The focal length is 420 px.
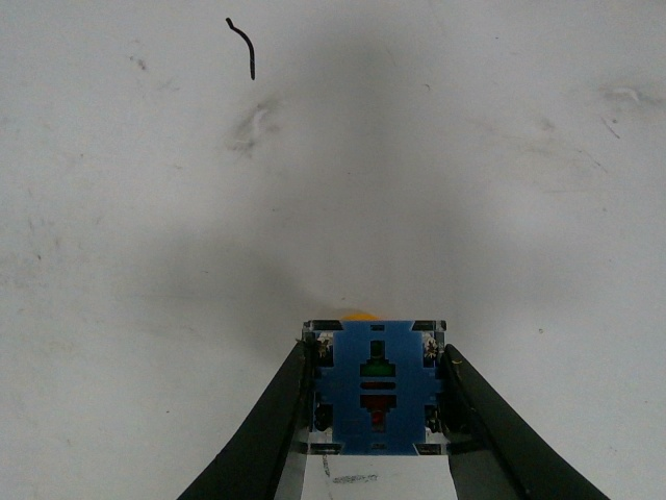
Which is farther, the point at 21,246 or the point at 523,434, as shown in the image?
the point at 21,246

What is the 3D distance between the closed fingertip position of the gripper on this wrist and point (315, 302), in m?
0.075

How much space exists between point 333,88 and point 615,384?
0.177 metres

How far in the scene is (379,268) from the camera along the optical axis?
178 mm

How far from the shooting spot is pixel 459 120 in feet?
0.627

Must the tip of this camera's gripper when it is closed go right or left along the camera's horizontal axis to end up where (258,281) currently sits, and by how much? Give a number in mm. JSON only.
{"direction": "left", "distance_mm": 41}

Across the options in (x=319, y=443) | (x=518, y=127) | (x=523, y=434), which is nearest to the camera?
(x=523, y=434)

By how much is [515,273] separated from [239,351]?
0.121m

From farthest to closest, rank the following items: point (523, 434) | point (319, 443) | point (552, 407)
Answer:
point (552, 407) → point (319, 443) → point (523, 434)

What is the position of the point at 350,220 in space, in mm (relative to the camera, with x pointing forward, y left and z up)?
(182, -7, 16)

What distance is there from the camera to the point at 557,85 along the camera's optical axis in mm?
195

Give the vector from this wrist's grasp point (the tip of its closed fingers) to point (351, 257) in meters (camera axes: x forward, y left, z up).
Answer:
(0.077, 0.001, 0.021)

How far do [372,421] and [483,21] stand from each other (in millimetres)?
197

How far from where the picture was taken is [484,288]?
0.579ft

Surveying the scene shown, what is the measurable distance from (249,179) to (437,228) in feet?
0.282

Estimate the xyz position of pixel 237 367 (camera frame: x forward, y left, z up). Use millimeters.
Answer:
(169, 39, -45)

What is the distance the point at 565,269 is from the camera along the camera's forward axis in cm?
17.8

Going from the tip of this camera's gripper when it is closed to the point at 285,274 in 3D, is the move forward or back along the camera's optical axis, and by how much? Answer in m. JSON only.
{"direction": "forward", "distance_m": 0.075}

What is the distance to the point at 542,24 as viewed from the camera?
0.660ft

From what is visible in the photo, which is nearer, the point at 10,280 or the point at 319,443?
the point at 319,443

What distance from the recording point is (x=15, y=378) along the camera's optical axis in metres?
0.168

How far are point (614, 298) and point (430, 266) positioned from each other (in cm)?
8.0

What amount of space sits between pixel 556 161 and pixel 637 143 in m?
0.040

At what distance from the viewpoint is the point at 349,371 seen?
3.74 inches

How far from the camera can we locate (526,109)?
19.2cm

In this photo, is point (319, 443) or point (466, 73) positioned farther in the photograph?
point (466, 73)

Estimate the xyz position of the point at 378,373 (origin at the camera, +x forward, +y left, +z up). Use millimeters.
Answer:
(95, -10, -27)
